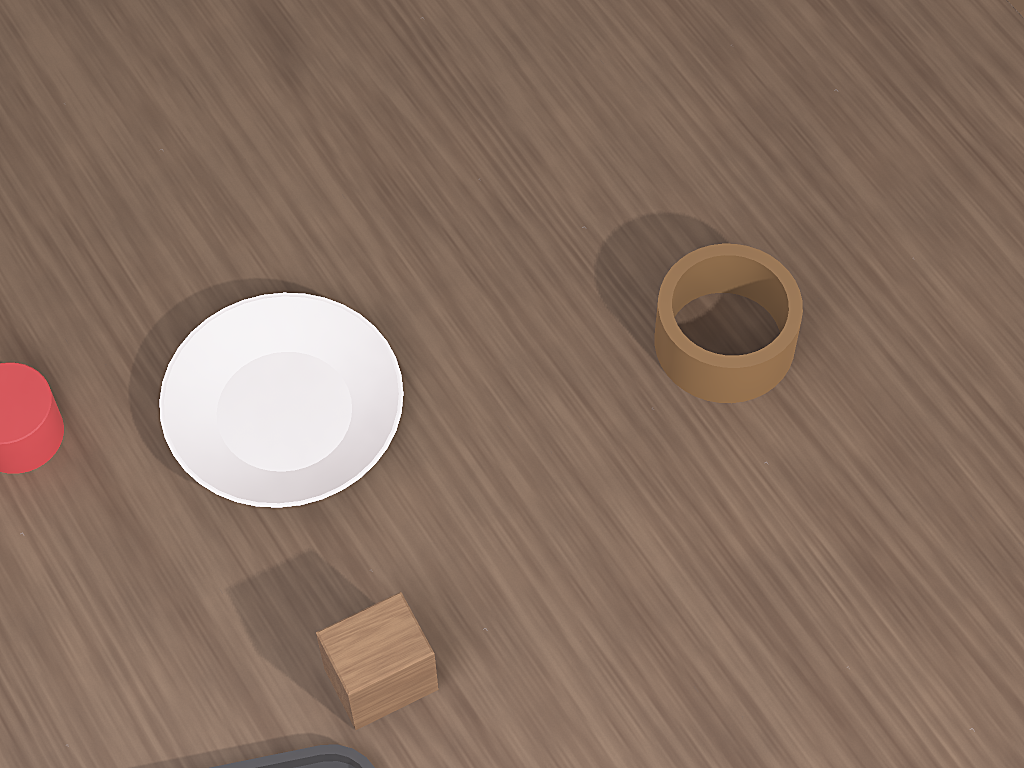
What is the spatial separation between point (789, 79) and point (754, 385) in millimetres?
264

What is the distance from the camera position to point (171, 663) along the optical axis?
1.351 m

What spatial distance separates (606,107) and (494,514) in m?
0.329

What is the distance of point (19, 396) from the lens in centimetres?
139.2

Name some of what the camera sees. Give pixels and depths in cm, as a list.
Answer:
- block (378, 660): 128.4 cm

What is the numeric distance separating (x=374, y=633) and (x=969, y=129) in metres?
0.576

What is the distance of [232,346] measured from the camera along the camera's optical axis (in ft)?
4.746

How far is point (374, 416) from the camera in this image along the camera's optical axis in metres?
1.418

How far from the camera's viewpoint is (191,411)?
1.422 m

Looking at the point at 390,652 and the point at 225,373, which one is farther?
the point at 225,373

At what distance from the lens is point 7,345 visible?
1.461 m

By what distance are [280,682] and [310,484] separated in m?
0.131

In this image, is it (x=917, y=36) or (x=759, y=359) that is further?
(x=917, y=36)

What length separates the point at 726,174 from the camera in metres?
1.522

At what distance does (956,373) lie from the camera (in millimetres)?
1444

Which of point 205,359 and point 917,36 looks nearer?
point 205,359

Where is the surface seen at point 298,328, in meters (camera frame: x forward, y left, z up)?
(1.452, 0.142, 0.037)

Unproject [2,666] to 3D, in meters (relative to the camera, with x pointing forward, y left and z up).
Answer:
(1.351, 0.316, -0.175)
